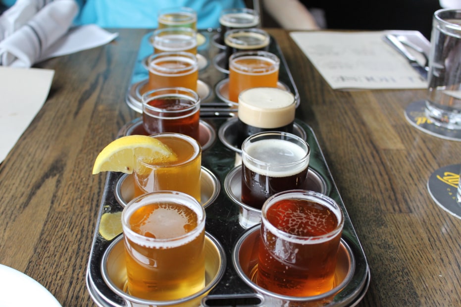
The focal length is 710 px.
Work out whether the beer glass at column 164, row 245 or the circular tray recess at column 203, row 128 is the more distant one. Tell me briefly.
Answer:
The circular tray recess, I'd say.
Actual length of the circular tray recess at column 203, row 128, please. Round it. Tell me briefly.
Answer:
Best guess, 0.09 m.
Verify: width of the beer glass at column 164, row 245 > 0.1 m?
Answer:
no
